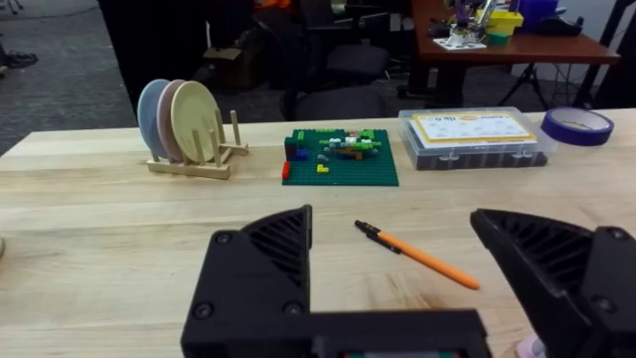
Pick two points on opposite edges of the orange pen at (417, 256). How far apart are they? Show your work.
Real size ≈ 13.8 cm
Edge pixels: (355, 225), (479, 287)
Size in pixels = sqrt((479 - 355)^2 + (287 - 225)^2) = 139 px
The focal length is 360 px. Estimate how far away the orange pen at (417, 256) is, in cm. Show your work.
Depth = focal length * real size / size in pixels = 360 * 13.8 / 139 = 35.7 cm
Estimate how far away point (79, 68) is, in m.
2.78
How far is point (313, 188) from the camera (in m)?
0.47
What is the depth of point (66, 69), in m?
2.76
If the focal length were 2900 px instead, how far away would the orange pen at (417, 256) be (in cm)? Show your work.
Depth = focal length * real size / size in pixels = 2900 * 13.8 / 139 = 287.9 cm
